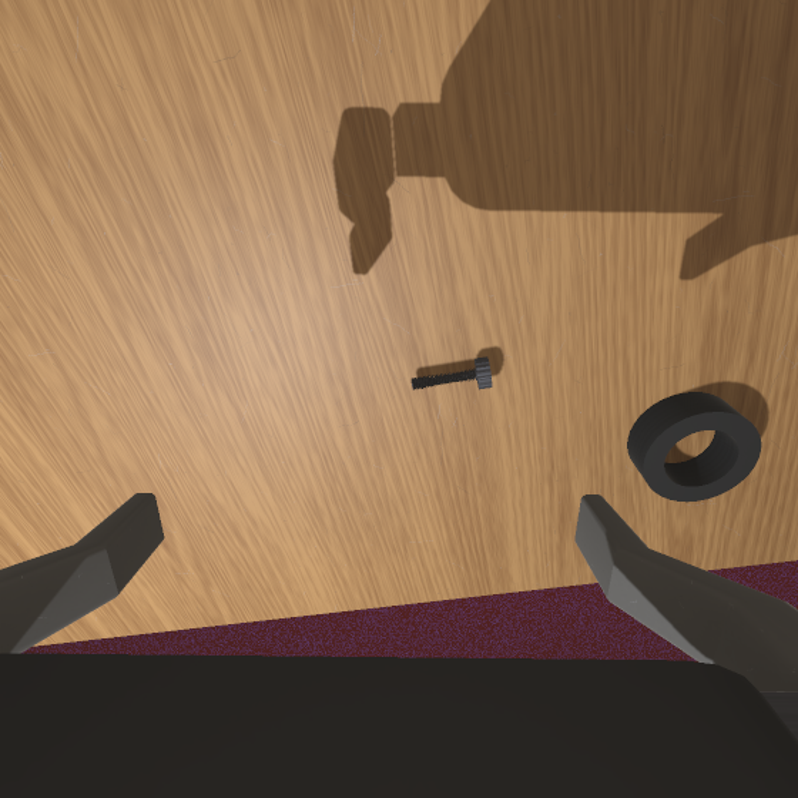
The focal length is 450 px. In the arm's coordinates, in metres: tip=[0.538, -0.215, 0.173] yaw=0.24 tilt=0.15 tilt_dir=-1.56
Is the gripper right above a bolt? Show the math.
Bolt: at (479, 372)
Where the gripper would land: (393, 352)
Gap right in the image ≈ 0.039 m
Gap up in the image ≈ -0.003 m
Image right, in the arm's axes = (cos(yaw), sin(yaw)) = (cos(0.24), sin(0.24)) = (0.971, 0.238)
Image up, in the arm's axes = (-sin(yaw), cos(yaw)) = (-0.238, 0.971)
Move = gap right · image right + gap up · image up = 0.039 · (0.971, 0.238) + (-0.003) · (-0.238, 0.971) = (0.039, 0.006) m
New position = tip + move = (0.538, -0.215) + (0.039, 0.006) = (0.577, -0.209) m
Distance to move = √(0.039² + 0.006²) = 0.039 m
Lined up (within 0.02 m)? 0.039 ≥ 0.02, so no
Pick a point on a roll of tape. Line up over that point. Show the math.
Roll of tape: at (703, 468)
Where the gripper would land: (393, 352)
Gap right in the image ≈ 0.153 m
Gap up in the image ≈ -0.056 m
Image right, in the arm's axes = (cos(yaw), sin(yaw)) = (cos(0.24), sin(0.24)) = (0.971, 0.238)
Image up, in the arm's axes = (-sin(yaw), cos(yaw)) = (-0.238, 0.971)
Move = gap right · image right + gap up · image up = 0.153 · (0.971, 0.238) + (-0.056) · (-0.238, 0.971) = (0.162, -0.018) m
New position = tip + move = (0.538, -0.215) + (0.162, -0.018) = (0.700, -0.233) m
Distance to move = √(0.162² + (-0.018)²) = 0.163 m
Lined up already (within 0.02 m)? 0.163 ≥ 0.02, so no
